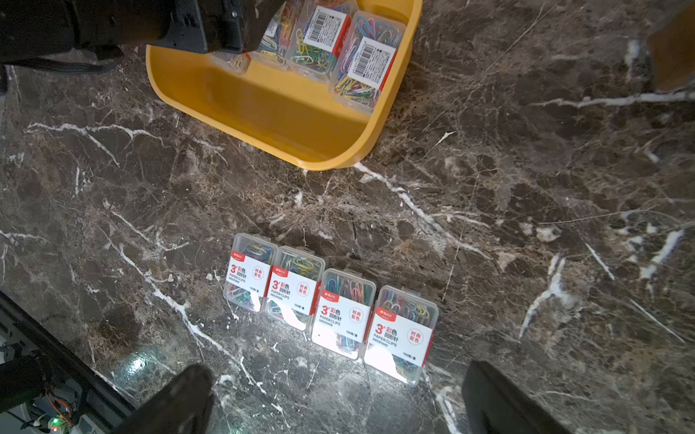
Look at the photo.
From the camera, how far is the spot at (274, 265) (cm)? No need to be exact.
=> The camera is 27 cm from the spot at (274, 265).
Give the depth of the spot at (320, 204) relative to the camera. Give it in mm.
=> The depth is 278 mm.
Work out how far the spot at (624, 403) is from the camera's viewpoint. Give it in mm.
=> The camera is 208 mm from the spot at (624, 403).
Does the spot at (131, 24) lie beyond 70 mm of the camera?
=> yes
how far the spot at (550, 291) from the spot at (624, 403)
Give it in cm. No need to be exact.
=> 9 cm or so.
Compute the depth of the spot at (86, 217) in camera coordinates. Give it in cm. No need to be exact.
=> I'd say 38 cm.
